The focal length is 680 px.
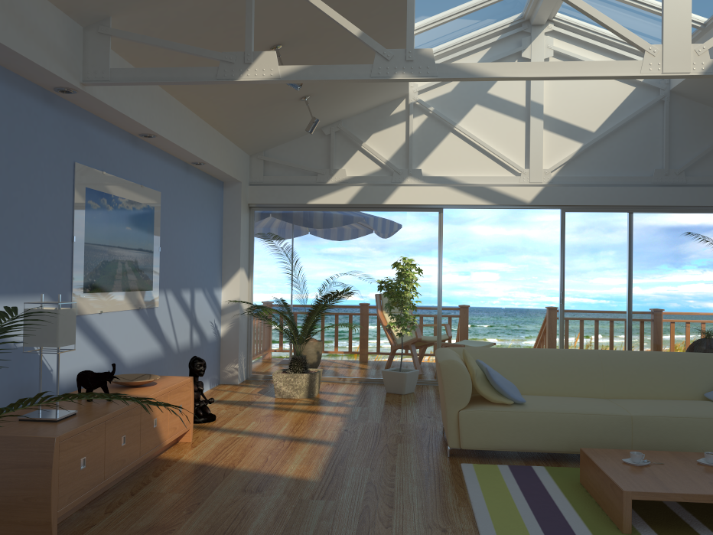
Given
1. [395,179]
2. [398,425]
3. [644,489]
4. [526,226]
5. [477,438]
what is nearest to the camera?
[644,489]

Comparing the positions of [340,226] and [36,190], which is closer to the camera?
[36,190]

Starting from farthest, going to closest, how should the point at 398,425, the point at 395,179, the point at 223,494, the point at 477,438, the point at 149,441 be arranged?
1. the point at 395,179
2. the point at 398,425
3. the point at 477,438
4. the point at 149,441
5. the point at 223,494

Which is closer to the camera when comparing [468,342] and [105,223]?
[105,223]

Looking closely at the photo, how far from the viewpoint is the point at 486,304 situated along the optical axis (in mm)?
14030

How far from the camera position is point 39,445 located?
291 centimetres

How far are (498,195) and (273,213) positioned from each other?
2.53 meters

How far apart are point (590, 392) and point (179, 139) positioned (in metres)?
3.68

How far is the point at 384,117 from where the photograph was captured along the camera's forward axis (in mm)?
7664

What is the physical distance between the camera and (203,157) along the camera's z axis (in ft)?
19.7

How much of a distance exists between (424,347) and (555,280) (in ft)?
23.0

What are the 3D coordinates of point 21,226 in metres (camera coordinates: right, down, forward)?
(-1.77, -0.22, 3.56)

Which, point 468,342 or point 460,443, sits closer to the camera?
point 460,443

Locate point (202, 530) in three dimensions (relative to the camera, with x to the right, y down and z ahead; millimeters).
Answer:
(-708, 1204, 3100)

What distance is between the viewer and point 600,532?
3147 millimetres

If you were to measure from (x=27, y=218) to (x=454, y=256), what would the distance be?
1115cm

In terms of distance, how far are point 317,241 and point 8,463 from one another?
5.06 m

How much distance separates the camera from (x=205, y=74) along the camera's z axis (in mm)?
3732

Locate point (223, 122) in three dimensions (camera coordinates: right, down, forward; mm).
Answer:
(-1232, -1341, 6240)

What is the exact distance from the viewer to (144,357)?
525 cm

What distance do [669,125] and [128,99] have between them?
575 centimetres

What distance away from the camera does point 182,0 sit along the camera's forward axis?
12.8 ft

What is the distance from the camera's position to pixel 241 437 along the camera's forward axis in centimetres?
492
